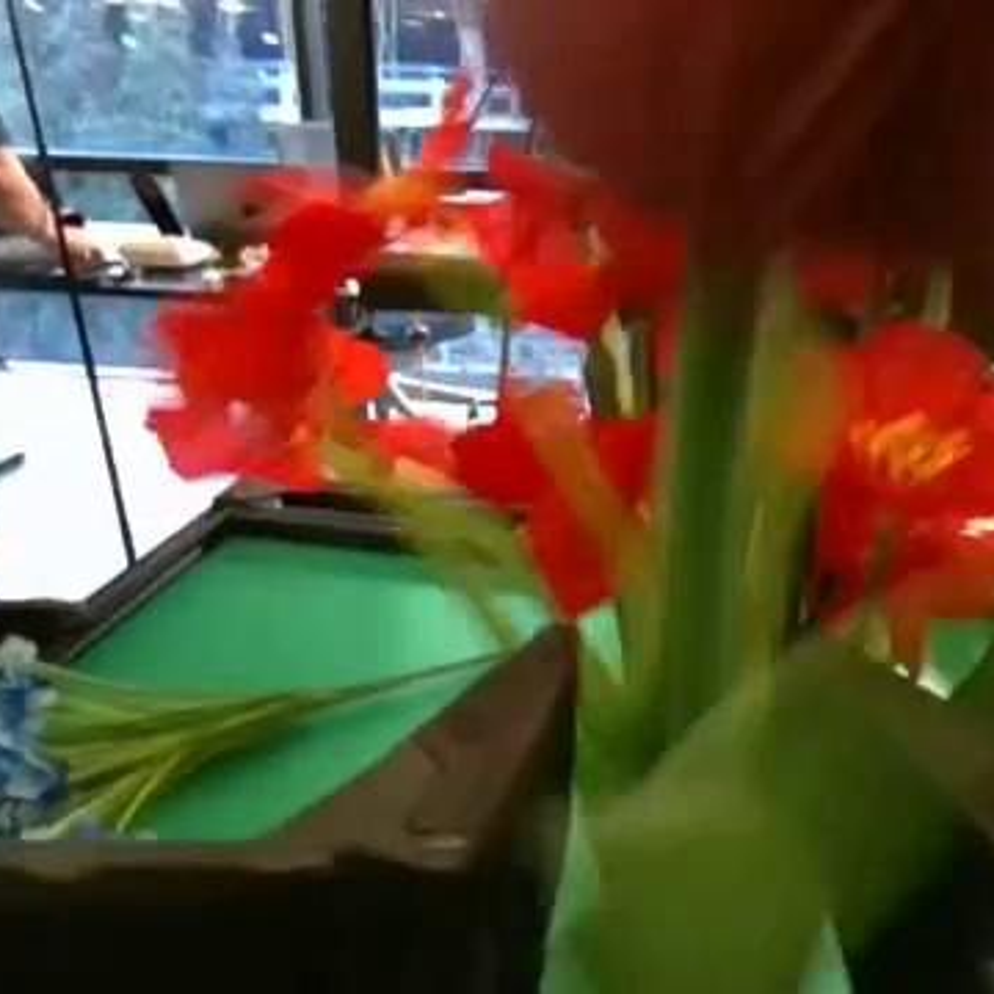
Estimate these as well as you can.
how far should the hand go to the side and up or down to be in front of the green stems at <699, 553>
Answer in cm.
0.1 centimeters to the right, then 1.6 centimeters up
